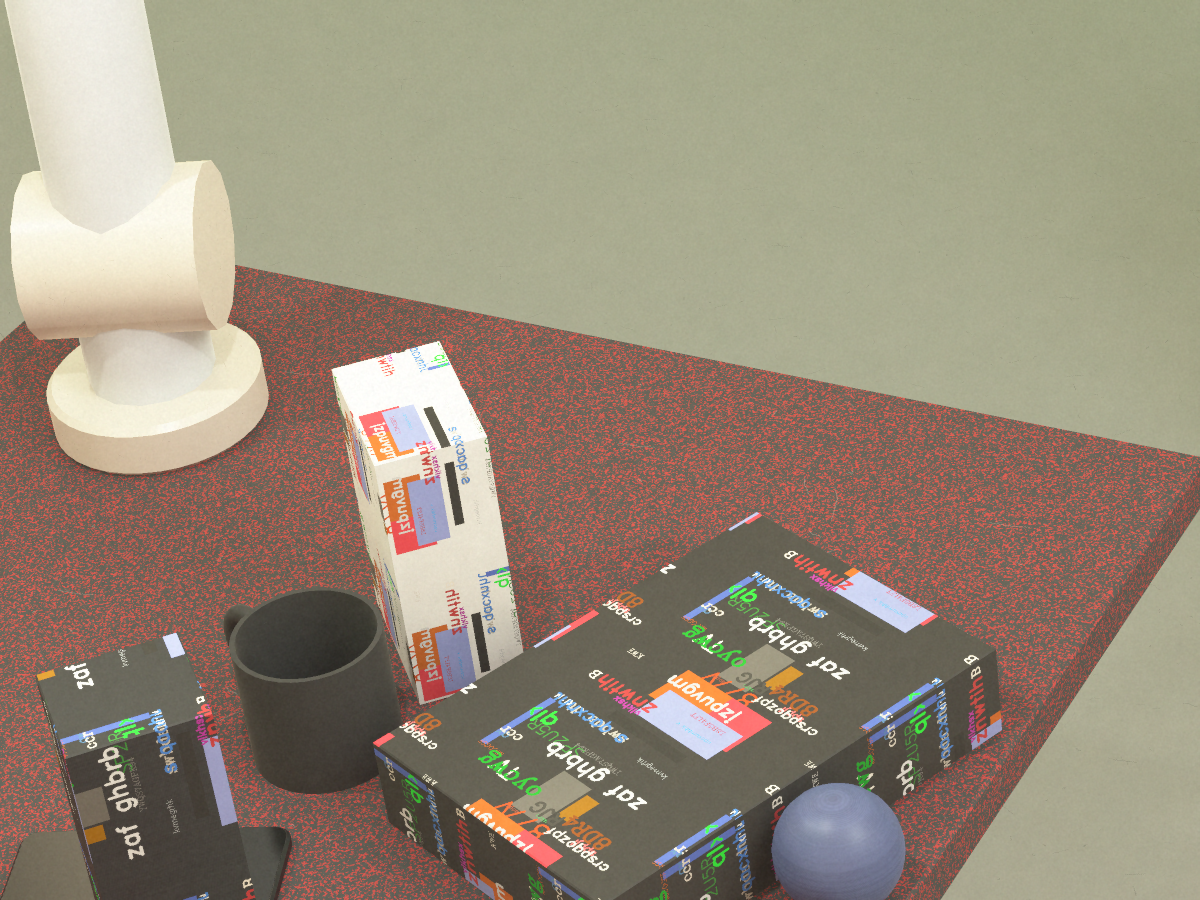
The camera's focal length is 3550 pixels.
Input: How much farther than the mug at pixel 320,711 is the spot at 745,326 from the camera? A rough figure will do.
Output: 1.7 meters
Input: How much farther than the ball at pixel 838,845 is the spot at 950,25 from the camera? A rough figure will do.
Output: 2.3 meters
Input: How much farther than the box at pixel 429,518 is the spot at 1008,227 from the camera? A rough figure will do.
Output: 1.8 meters
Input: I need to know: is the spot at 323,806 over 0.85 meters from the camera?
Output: yes
